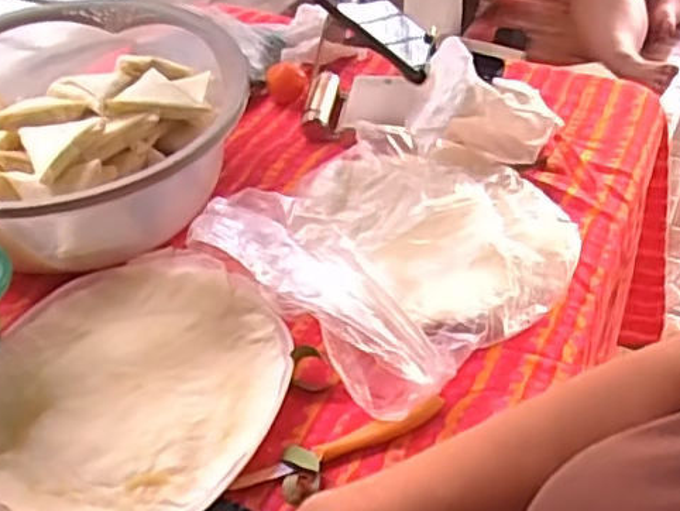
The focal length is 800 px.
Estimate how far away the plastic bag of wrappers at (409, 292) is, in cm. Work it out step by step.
Edge pixels: (213, 198), (422, 400)
Actual span ≈ 22.3 cm
Span in pixels = sqrt((422 - 213)^2 + (400 - 198)^2) = 291 px
Depth = focal length * actual span / span in pixels = 800 * 22.3 / 291 = 61.3 cm
